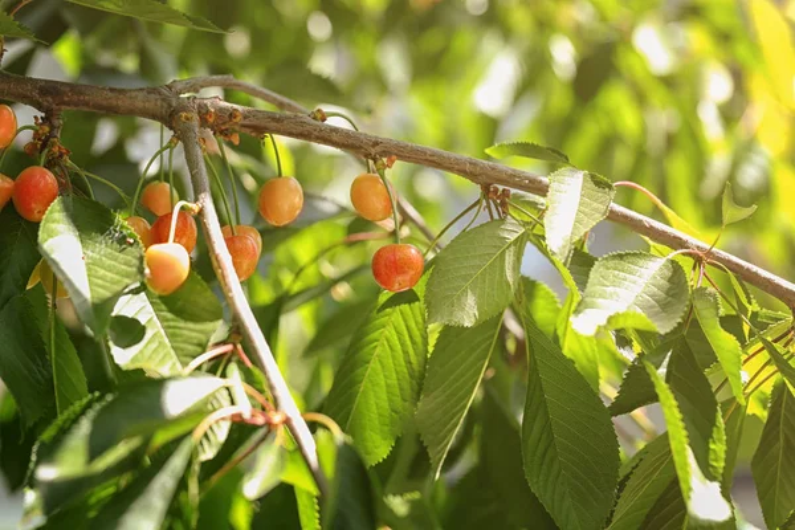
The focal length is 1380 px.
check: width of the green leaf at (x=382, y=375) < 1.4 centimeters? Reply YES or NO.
NO.
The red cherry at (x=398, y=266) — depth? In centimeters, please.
53.6 centimeters.
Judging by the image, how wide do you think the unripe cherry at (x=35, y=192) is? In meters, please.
0.020 meters.
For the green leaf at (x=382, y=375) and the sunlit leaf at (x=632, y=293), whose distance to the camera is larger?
The green leaf.
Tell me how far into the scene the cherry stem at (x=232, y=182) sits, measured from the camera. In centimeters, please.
54.7 centimeters.
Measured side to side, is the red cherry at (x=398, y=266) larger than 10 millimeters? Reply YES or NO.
YES.
